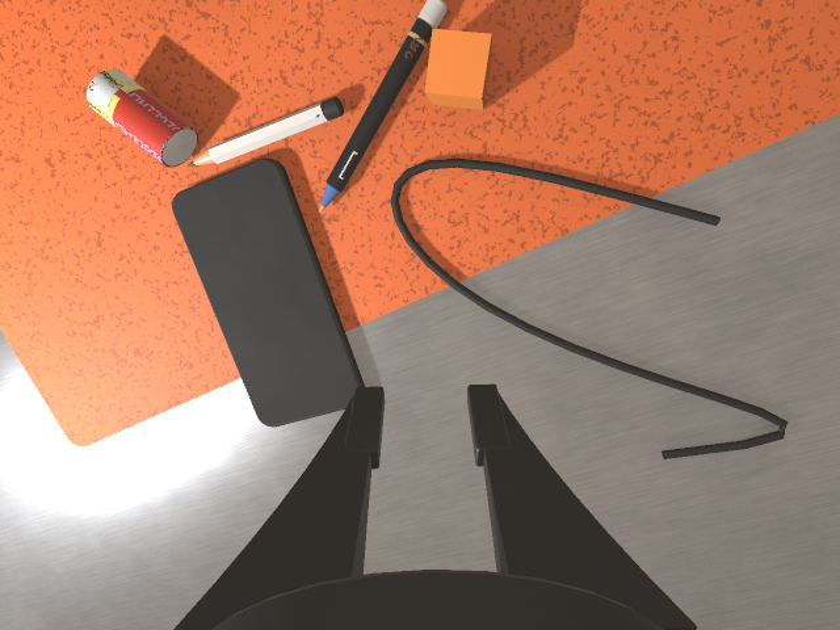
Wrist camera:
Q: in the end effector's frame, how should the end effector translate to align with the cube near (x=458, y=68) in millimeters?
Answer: right: 16 mm, up: 81 mm
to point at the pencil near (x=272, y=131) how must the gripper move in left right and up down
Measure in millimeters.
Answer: left: 80 mm, up: 49 mm
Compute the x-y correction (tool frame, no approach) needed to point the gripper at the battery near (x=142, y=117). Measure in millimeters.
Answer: left: 146 mm, up: 57 mm
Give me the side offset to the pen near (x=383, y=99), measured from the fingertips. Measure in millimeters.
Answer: left: 19 mm
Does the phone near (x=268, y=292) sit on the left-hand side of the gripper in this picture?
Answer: yep
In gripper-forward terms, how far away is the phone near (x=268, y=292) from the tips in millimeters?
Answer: around 129 mm
